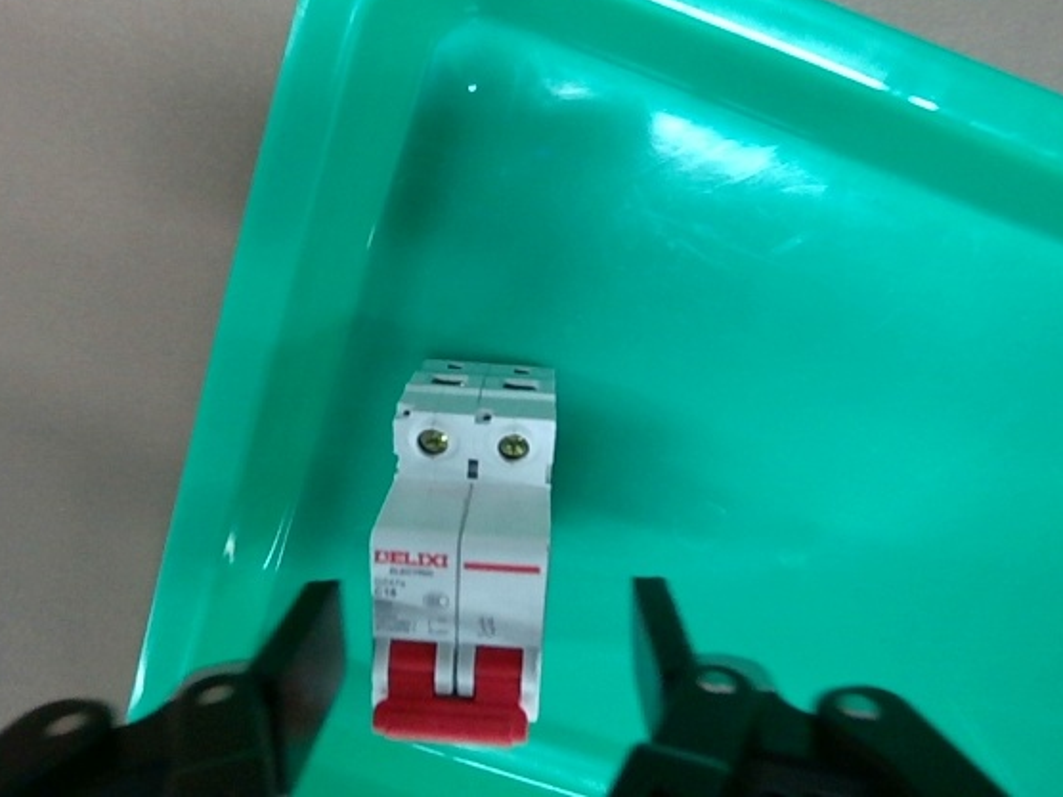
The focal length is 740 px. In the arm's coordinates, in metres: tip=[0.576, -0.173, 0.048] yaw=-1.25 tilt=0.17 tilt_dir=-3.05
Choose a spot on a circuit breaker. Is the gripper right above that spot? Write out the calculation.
Circuit breaker: at (467, 549)
Where the gripper would land: (485, 610)
Gap right in the image ≈ -0.001 m
Gap up in the image ≈ 0.025 m
Image right, in the arm's axes = (cos(yaw), sin(yaw)) = (cos(-1.25), sin(-1.25)) = (0.315, -0.949)
Image up, in the arm's axes = (-sin(yaw), cos(yaw)) = (0.949, 0.315)
Move = gap right · image right + gap up · image up = -0.001 · (0.315, -0.949) + 0.025 · (0.949, 0.315) = (0.023, 0.009) m
New position = tip + move = (0.576, -0.173) + (0.023, 0.009) = (0.599, -0.164) m
Length of the move = √(0.023² + 0.009²) = 0.025 m
Lined up (within 0.02 m)? 0.025 ≥ 0.02, so no
